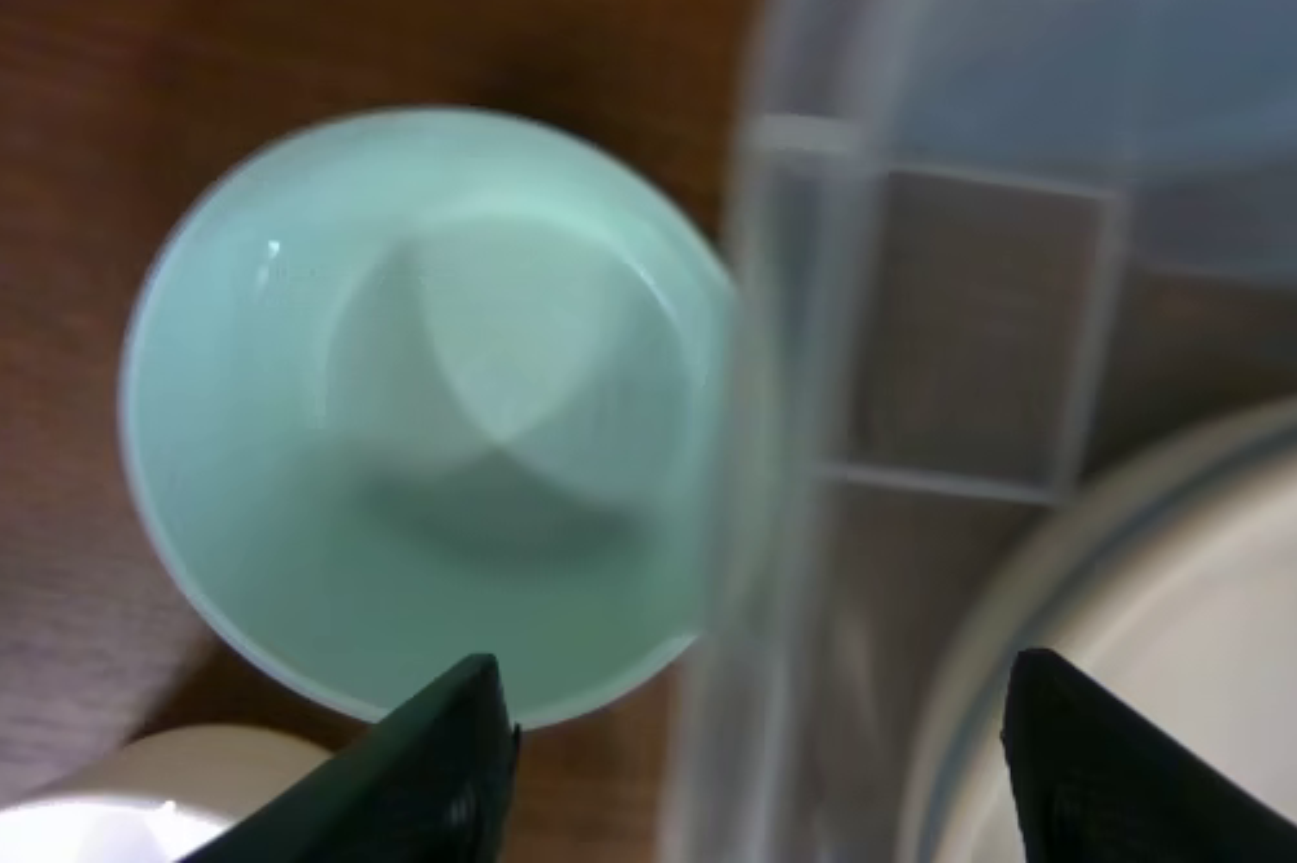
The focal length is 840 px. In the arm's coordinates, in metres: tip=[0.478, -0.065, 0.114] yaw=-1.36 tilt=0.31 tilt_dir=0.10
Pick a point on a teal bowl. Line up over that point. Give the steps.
Teal bowl: pixel (422, 375)
Where the gripper would land: (747, 466)
Gap right in the picture ≈ -0.080 m
Gap up in the picture ≈ 0.023 m
Picture right, in the arm's axes = (cos(yaw), sin(yaw)) = (cos(-1.36), sin(-1.36)) = (0.209, -0.978)
Picture up, in the arm's axes = (-sin(yaw), cos(yaw)) = (0.978, 0.209)
Move = gap right · picture right + gap up · picture up = -0.080 · (0.209, -0.978) + 0.023 · (0.978, 0.209) = (0.006, 0.083) m
Goal = tip + move = (0.478, -0.065) + (0.006, 0.083) = (0.484, 0.018) m
Distance to move = √(0.006² + 0.083²) = 0.083 m
Lined up already (within 0.02 m)? 0.083 ≥ 0.02, so no
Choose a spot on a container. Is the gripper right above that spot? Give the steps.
Container: pixel (1163, 174)
Where the gripper would land: (747, 466)
Gap right in the picture ≈ 0.101 m
Gap up in the picture ≈ 0.074 m
Picture right, in the arm's axes = (cos(yaw), sin(yaw)) = (cos(-1.36), sin(-1.36)) = (0.209, -0.978)
Picture up, in the arm's axes = (-sin(yaw), cos(yaw)) = (0.978, 0.209)
Move = gap right · picture right + gap up · picture up = 0.101 · (0.209, -0.978) + 0.074 · (0.978, 0.209) = (0.093, -0.083) m
Goal = tip + move = (0.478, -0.065) + (0.093, -0.083) = (0.571, -0.148) m
Distance to move = √(0.093² + (-0.083)²) = 0.125 m
Lined up (within 0.02 m)? 0.125 ≥ 0.02, so no
